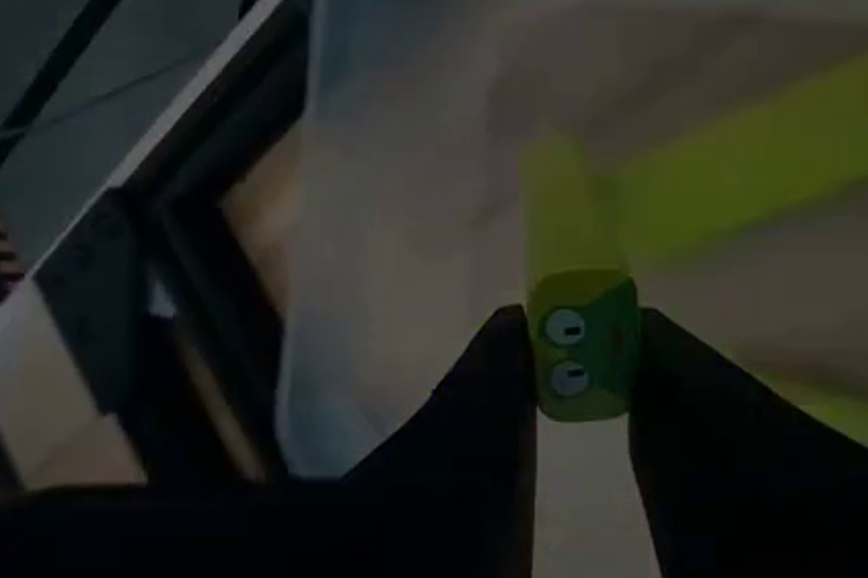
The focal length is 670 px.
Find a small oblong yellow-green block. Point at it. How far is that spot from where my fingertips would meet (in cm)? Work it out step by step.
Where the fingertips would meet: pixel (584, 338), depth: about 11.0 cm
Small oblong yellow-green block: pixel (854, 122), depth: about 14.1 cm
Forward = object depth - fingertip depth = 14.1 - 11.0 = 3.1 cm
Right of the fingertips: about 6.1 cm
Down from the fingertips: about -4.0 cm
Straight-line distance = sqrt(forward^2 + right^2 + down^2) = sqrt(3.1^2 + 6.1^2 + (-4.0)^2) = 7.9 cm
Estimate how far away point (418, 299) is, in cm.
19.5
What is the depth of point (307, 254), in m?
0.152
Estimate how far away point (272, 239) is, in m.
0.224
